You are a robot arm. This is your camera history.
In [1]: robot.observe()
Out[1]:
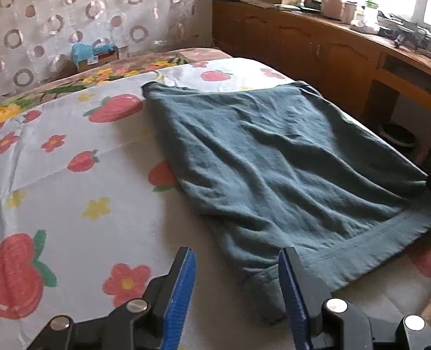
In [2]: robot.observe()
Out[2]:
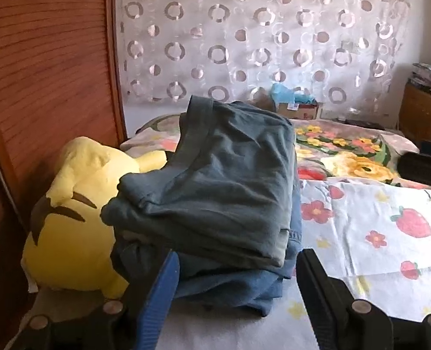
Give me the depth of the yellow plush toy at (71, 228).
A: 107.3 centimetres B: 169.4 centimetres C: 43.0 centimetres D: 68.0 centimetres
C: 43.0 centimetres
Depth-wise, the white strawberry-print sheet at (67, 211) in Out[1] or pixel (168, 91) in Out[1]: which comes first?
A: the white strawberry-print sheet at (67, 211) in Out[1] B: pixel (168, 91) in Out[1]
A: the white strawberry-print sheet at (67, 211) in Out[1]
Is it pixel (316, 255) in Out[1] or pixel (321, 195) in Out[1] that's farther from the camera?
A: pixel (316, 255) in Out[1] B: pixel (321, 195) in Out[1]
B: pixel (321, 195) in Out[1]
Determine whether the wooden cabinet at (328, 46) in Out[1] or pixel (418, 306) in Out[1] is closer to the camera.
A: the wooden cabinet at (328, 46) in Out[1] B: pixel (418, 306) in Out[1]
B: pixel (418, 306) in Out[1]
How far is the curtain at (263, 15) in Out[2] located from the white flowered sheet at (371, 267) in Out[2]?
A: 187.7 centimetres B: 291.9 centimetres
A: 187.7 centimetres
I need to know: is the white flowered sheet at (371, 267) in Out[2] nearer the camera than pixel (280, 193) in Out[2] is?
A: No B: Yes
A: No
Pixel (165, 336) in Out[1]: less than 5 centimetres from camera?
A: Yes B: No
B: No
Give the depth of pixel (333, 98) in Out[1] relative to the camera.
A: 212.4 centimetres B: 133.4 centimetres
B: 133.4 centimetres
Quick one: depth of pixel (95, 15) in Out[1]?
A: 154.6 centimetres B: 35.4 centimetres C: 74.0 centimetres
A: 154.6 centimetres
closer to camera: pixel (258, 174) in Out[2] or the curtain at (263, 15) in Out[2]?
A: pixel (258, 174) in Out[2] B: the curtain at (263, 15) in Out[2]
A: pixel (258, 174) in Out[2]
